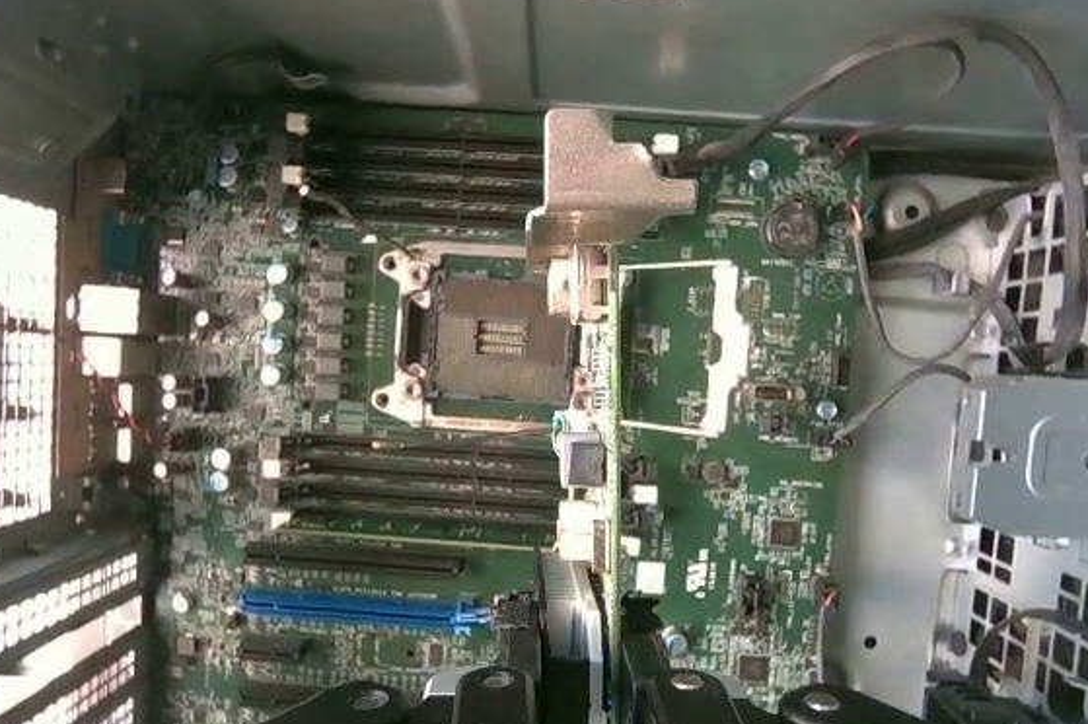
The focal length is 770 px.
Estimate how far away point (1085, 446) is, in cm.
23.2
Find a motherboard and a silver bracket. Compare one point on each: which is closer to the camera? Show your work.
Motherboard: at (401, 433), depth ≈ 31.7 cm
Silver bracket: at (1053, 454), depth ≈ 23.1 cm
Depths: 23.1 < 31.7
Answer: silver bracket
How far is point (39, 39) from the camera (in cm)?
22.4
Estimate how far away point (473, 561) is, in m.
0.320
